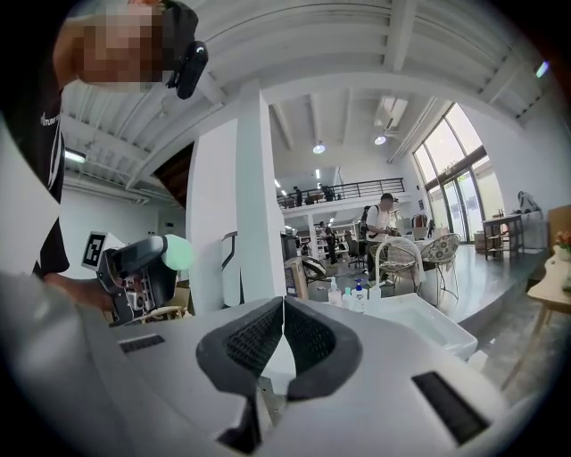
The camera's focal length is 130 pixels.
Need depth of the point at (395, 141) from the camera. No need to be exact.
Maybe 4.2m.
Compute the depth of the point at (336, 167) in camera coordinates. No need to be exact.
Somewhere near 5.8m.
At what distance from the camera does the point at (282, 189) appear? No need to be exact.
Estimated at 6.7m.
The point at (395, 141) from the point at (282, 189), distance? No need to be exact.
Best guess: 5.8m.
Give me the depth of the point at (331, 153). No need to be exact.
Maybe 5.6m.
